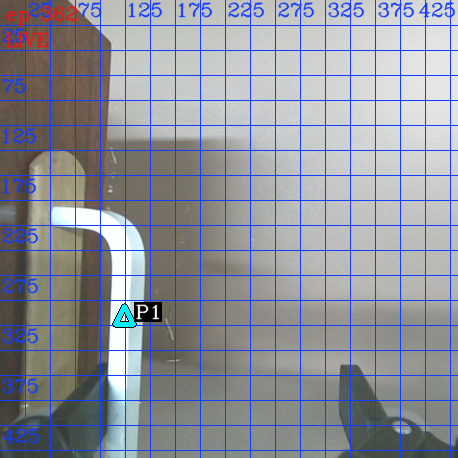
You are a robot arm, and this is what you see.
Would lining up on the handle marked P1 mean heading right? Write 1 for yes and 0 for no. 0
